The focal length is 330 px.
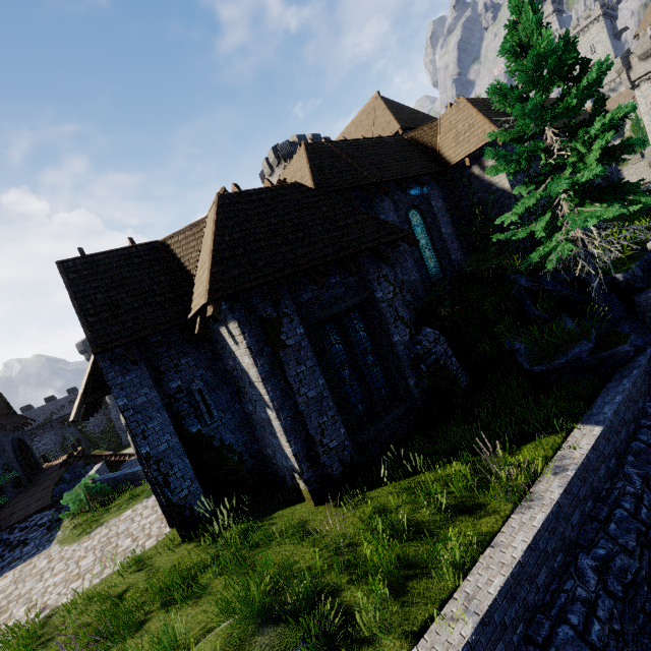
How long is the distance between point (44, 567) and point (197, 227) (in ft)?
42.5

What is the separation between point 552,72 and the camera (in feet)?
30.6

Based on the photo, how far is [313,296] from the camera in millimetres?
9289

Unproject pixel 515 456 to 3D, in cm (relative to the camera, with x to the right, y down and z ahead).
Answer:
(448, 309, 770)

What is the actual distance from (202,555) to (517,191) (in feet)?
51.2

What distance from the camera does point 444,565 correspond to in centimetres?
546

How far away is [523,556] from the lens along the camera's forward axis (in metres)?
5.30

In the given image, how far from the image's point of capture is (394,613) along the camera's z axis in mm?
5156

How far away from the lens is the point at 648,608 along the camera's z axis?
5.76m

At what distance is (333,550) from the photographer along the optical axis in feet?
22.5

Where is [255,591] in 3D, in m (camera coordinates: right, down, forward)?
(-1.14, 4.37, 5.35)

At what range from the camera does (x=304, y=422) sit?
8.43m

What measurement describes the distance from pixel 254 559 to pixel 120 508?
32.1 feet

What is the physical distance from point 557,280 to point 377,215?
25.1 feet

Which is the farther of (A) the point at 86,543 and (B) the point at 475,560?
(A) the point at 86,543

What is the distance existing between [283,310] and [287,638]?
6.31m

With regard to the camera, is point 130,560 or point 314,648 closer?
point 314,648

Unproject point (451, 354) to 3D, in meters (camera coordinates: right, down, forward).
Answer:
(4.27, 0.99, 11.06)

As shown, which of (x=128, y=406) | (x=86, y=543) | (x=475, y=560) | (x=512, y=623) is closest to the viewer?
(x=512, y=623)

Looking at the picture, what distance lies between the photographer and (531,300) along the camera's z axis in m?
11.5

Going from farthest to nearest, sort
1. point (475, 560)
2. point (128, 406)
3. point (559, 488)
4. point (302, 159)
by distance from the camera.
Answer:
1. point (302, 159)
2. point (128, 406)
3. point (559, 488)
4. point (475, 560)

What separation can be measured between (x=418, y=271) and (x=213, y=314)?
1161 cm

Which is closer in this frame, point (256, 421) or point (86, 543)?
point (256, 421)
